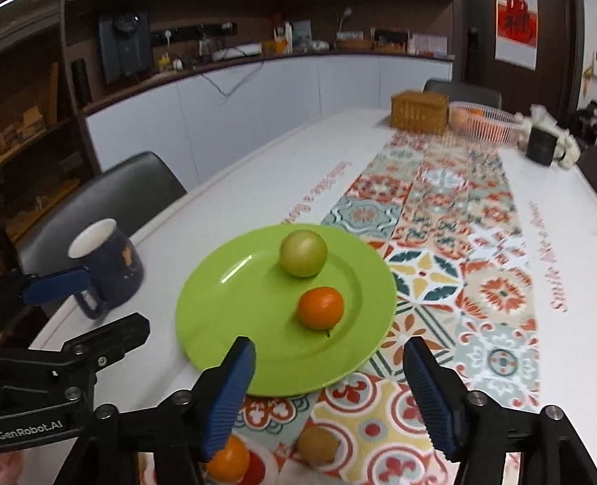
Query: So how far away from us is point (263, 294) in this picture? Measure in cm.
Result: roughly 29.6 centimeters
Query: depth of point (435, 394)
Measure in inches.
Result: roughly 2.9 inches
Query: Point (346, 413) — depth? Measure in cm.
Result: roughly 18.9 centimeters
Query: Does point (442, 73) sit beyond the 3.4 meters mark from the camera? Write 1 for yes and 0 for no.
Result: 0
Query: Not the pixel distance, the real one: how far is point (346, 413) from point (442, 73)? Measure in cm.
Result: roughly 187.0 centimeters
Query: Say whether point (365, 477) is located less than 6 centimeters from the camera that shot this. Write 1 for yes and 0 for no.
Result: 0
